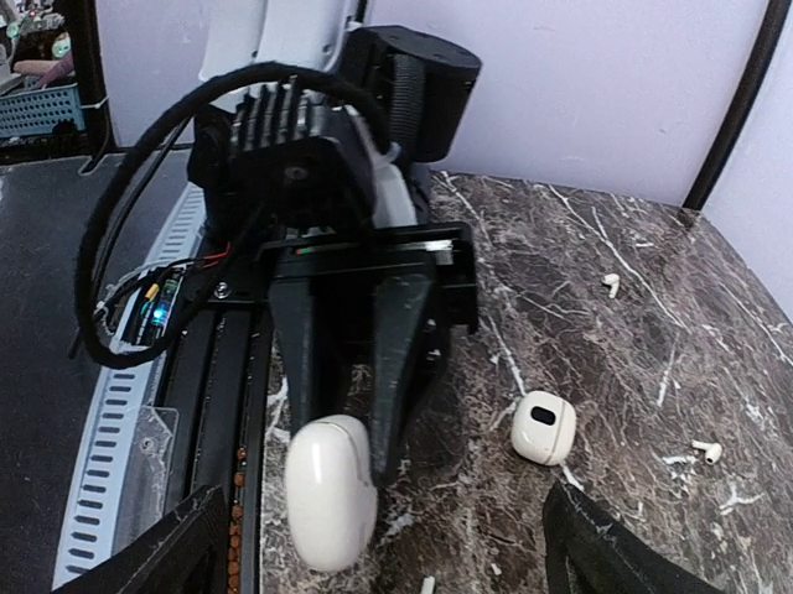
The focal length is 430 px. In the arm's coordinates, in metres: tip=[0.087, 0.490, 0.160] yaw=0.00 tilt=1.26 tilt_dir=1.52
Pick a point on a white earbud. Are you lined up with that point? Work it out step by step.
White earbud: pixel (711, 451)
Where the gripper would land, going straight down: (368, 548)
Gap right in the picture ≈ 0.294 m
Gap up in the picture ≈ 0.074 m
Picture right, in the arm's axes = (cos(yaw), sin(yaw)) = (cos(0.00), sin(0.00)) = (1.000, 0.000)
Picture up, in the arm's axes = (-sin(yaw), cos(yaw)) = (0.000, 1.000)
Move = gap right × picture right + gap up × picture up = 0.294 × (1.000, 0.000) + 0.074 × (0.000, 1.000) = (0.294, 0.074) m
Goal = tip + move = (0.087, 0.490) + (0.294, 0.074) = (0.381, 0.564) m
Length of the move = √(0.294² + 0.074²) = 0.303 m
Lined up (within 0.02 m)? 0.303 ≥ 0.02, so no
